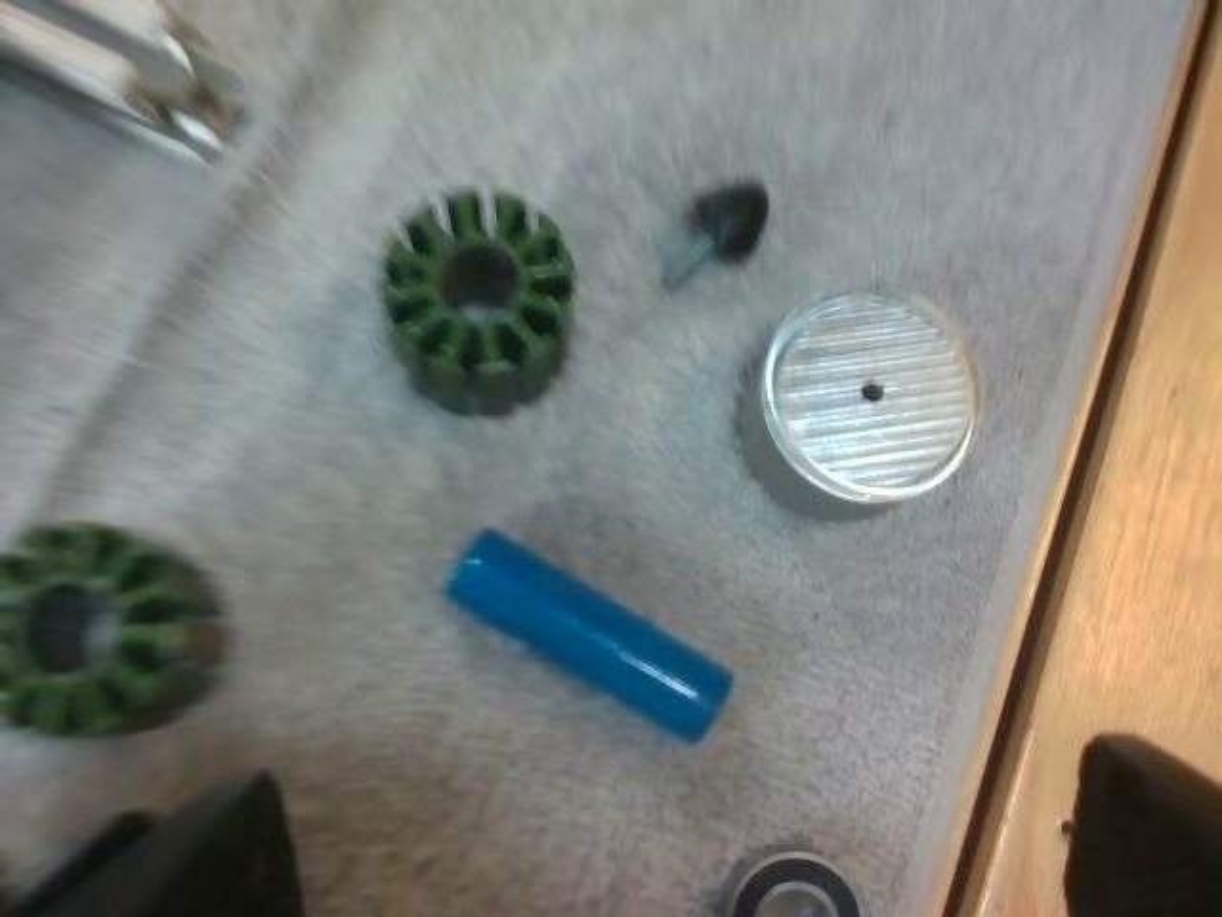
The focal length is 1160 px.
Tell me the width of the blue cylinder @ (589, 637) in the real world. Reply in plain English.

Side to side, the width of the blue cylinder @ (589, 637) is about 0.017 m.

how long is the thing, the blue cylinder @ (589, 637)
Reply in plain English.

The span of the blue cylinder @ (589, 637) along its longest direction is 0.061 m.

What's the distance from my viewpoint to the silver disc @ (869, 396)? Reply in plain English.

The camera sees the silver disc @ (869, 396) at a depth of 0.243 m.

